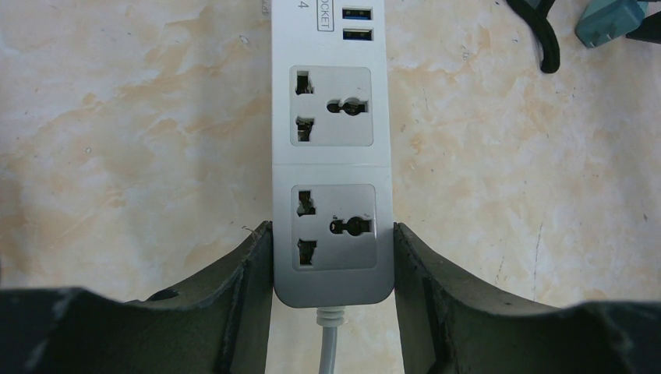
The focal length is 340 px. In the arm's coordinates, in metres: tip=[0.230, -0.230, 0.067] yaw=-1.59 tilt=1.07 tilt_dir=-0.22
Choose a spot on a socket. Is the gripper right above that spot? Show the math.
Socket: pixel (329, 89)
Where the gripper would land: (336, 230)
Gap right in the picture ≈ -0.010 m
Gap up in the picture ≈ 0.057 m
Picture right, in the arm's axes = (cos(yaw), sin(yaw)) = (cos(-1.59), sin(-1.59)) = (-0.019, -1.000)
Picture up, in the arm's axes = (-sin(yaw), cos(yaw)) = (1.000, -0.019)
Move = gap right × picture right + gap up × picture up = -0.010 × (-0.019, -1.000) + 0.057 × (1.000, -0.019) = (0.057, 0.009) m
Target = tip + move = (0.230, -0.230) + (0.057, 0.009) = (0.287, -0.221) m
Distance to move = √(0.057² + 0.009²) = 0.058 m
Lined up (within 0.02 m)? 0.058 ≥ 0.02, so no
